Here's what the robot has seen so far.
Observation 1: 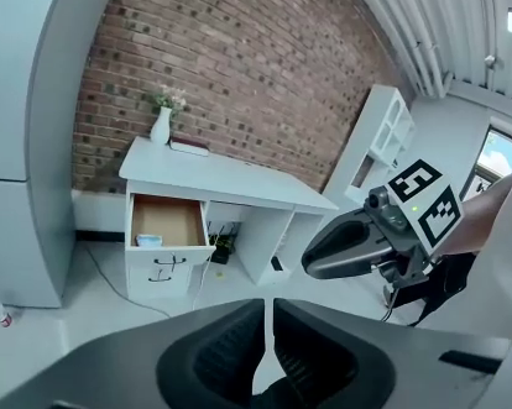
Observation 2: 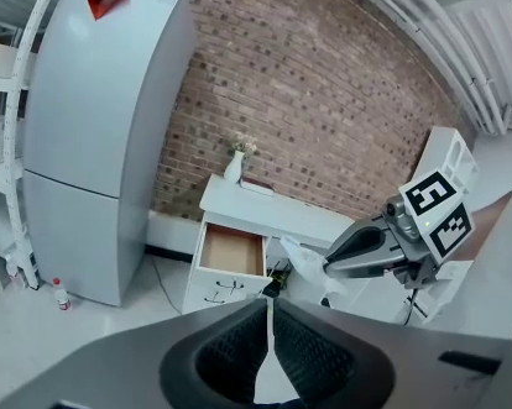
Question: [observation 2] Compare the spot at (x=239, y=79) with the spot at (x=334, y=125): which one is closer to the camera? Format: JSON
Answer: {"result": "spot at (x=239, y=79)"}

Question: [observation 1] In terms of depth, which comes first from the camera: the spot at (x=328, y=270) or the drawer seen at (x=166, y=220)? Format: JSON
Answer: {"result": "spot at (x=328, y=270)"}

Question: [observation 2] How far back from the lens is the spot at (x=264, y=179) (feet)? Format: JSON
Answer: {"result_ft": 4.8}

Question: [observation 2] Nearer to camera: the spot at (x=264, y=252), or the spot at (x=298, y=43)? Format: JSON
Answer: {"result": "spot at (x=264, y=252)"}

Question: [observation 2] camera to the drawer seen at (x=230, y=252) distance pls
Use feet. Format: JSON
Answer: {"result_ft": 3.1}

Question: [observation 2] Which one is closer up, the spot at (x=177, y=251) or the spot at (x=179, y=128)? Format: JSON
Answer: {"result": "spot at (x=179, y=128)"}

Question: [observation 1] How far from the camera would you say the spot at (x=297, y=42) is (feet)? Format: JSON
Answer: {"result_ft": 3.8}

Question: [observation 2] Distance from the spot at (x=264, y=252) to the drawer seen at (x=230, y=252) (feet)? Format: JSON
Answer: {"result_ft": 0.6}

